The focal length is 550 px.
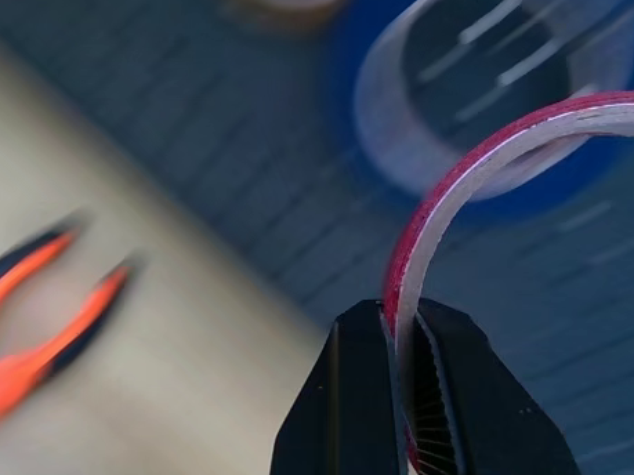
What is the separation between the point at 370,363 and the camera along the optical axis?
2.81 inches

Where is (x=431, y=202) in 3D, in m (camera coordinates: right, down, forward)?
(0.019, -0.006, 0.090)

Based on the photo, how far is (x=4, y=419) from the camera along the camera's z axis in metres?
0.231

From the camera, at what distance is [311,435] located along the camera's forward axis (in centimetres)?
6.5

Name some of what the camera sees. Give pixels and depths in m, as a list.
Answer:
- tape [455,198]: 0.086 m

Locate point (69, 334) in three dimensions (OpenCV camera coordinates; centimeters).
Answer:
(-11.5, 4.5, 25.3)

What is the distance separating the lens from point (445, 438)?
64mm

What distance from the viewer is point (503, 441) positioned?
61mm

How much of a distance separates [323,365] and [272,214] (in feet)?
0.629

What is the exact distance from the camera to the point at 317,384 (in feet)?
0.235

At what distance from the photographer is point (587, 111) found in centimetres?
8.1

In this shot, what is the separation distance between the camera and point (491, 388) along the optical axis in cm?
6.8
